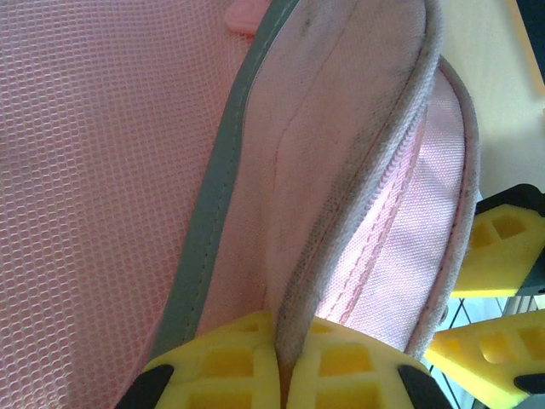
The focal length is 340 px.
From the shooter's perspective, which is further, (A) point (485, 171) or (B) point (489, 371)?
(A) point (485, 171)

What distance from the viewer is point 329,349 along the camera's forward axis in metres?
0.071

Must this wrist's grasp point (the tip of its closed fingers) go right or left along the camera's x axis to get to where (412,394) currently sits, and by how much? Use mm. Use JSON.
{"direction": "right", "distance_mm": 22}

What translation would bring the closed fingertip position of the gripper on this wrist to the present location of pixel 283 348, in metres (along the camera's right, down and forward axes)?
(0.001, -0.005, -0.024)

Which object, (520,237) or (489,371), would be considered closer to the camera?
(489,371)

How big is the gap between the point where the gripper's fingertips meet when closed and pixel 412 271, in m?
0.048

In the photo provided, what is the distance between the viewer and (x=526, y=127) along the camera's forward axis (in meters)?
0.517

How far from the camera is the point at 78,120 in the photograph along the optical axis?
0.484ft

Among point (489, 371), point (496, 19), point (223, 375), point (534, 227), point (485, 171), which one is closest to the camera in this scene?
point (223, 375)

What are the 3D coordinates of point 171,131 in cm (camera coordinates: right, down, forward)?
(-4.9, -3.7, 16.6)

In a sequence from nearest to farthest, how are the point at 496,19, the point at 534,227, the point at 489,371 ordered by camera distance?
1. the point at 489,371
2. the point at 534,227
3. the point at 496,19

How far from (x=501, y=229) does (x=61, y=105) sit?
199 millimetres

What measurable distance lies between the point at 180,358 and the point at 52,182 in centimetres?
10.9

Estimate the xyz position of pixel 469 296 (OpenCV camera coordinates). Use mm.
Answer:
(98, 44, 164)

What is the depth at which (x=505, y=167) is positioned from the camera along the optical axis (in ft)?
1.831

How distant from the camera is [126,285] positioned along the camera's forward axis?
0.139 metres

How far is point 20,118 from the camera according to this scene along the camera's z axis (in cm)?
13.7

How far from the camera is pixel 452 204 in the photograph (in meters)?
0.111

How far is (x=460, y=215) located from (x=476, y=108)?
1.767 ft

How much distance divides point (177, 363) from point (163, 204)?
100 mm

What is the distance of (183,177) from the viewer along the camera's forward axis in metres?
0.161

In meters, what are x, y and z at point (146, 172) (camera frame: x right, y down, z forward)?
(-0.057, -0.016, 0.155)

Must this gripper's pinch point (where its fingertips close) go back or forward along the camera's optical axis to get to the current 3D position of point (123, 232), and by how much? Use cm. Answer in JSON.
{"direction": "forward", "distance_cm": 5.1}

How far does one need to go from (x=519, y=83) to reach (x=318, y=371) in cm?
60.7

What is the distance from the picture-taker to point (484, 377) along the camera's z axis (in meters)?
0.115

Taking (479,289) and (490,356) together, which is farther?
(479,289)

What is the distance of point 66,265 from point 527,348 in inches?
6.73
